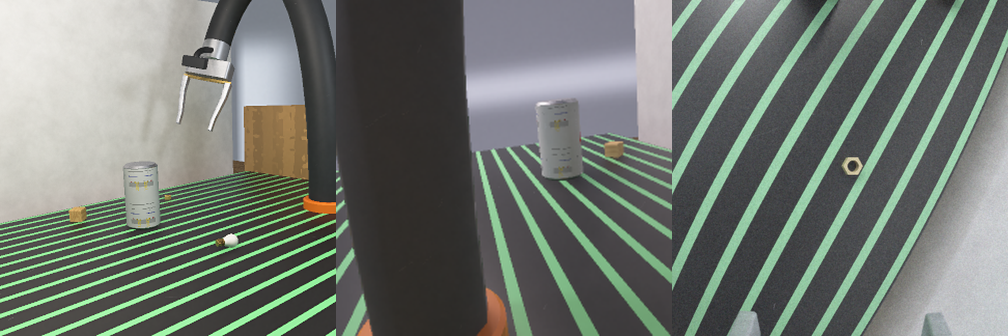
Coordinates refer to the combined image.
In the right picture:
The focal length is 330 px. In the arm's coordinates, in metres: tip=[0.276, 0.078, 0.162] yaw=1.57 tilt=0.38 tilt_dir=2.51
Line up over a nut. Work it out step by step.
Nut: at (857, 168)
Spot straight below the gripper: (800, 243)
Error right in the picture ≈ 0.052 m
Error up in the picture ≈ 0.071 m
Picture right, in the arm's axes = (cos(yaw), sin(yaw)) = (cos(1.57), sin(1.57)) = (0.001, 1.000)
Picture up, in the arm's axes = (-sin(yaw), cos(yaw)) = (-1.000, 0.001)
Move = error right * picture right + error up * picture up = 0.052 * (0.001, 1.000) + 0.071 * (-1.000, 0.001) = (-0.071, 0.052) m
Target = tip + move = (0.276, 0.078) + (-0.071, 0.052) = (0.205, 0.130) m
Distance to move = sqrt((-0.071)^2 + 0.052^2) = 0.088 m
Lined up to begin with (within 0.02 m)? 0.088 >= 0.02, so no
